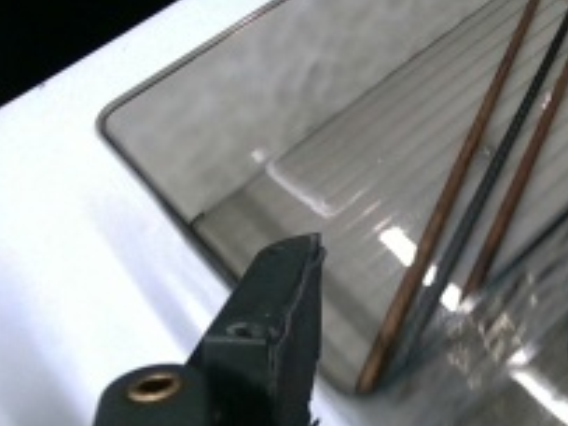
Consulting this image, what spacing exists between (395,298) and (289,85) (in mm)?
110

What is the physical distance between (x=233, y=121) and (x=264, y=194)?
3.8 centimetres

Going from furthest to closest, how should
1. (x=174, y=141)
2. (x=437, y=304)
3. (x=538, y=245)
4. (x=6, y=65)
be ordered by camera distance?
1. (x=6, y=65)
2. (x=174, y=141)
3. (x=437, y=304)
4. (x=538, y=245)

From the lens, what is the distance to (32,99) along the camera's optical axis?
387 millimetres

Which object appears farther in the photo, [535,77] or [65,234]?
[65,234]

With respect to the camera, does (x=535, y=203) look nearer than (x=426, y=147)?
Yes

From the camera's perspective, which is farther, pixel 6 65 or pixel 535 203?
pixel 6 65

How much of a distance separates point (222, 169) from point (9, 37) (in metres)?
0.259

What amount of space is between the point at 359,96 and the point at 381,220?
0.256 feet

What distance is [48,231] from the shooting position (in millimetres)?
322

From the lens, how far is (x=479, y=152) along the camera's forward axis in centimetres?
27.6

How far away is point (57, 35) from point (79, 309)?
0.266 metres

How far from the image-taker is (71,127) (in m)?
0.364

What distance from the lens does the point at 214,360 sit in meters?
0.071

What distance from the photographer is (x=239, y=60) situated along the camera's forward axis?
26.4cm

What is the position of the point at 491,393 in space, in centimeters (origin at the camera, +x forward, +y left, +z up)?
(21.2, -7.6, -6.6)

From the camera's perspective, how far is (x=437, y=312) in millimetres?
238

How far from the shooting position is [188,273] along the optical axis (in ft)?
0.933

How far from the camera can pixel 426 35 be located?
1.051ft

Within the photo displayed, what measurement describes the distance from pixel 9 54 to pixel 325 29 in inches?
11.18

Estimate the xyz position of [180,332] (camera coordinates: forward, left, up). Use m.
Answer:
(0.267, 0.043, -0.051)

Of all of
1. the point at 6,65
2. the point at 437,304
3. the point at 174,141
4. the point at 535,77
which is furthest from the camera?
the point at 6,65

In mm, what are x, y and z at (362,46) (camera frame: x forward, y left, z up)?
(299, -39, 81)
